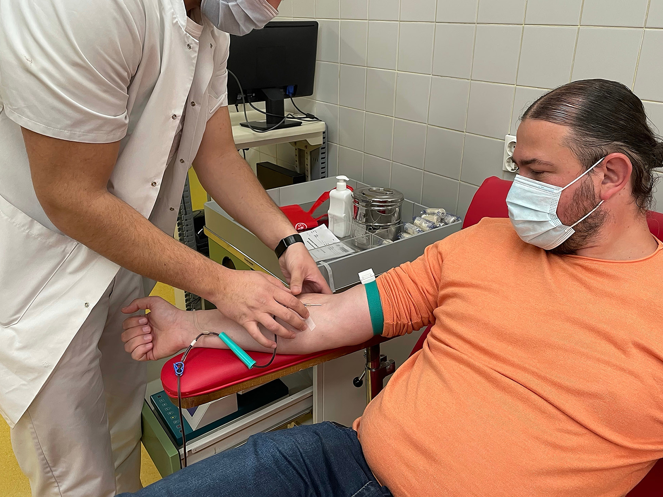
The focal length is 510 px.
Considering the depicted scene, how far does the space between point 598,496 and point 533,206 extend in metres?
0.54

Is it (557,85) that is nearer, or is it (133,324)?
(133,324)

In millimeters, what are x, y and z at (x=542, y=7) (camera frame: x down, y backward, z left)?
(-667, -1406, -583)

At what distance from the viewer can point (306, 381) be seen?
4.53 ft

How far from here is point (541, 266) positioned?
1046 millimetres

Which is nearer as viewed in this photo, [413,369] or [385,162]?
[413,369]

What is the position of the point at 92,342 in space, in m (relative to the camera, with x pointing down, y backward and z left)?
(0.21, -1.14, 0.53)

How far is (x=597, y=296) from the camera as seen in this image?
3.14 feet

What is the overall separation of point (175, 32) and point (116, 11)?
17 cm

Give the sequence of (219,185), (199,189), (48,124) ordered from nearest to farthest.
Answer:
1. (48,124)
2. (219,185)
3. (199,189)

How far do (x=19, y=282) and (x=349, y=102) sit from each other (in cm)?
145

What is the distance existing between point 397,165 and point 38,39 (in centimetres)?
137

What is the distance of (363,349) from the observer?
4.44 feet

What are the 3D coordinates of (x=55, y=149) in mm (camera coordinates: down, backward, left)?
(-172, -888, 479)

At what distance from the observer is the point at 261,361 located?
3.59 ft

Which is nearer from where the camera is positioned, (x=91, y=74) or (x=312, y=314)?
(x=91, y=74)

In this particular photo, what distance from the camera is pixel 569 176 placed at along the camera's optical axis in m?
0.97

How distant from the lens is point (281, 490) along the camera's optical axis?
946 mm

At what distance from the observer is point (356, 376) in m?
1.38

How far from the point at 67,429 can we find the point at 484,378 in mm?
897

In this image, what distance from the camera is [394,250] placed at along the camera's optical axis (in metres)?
1.55

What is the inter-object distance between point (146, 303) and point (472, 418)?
0.73 metres

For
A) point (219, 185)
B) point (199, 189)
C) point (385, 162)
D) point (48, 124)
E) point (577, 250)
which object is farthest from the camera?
point (199, 189)
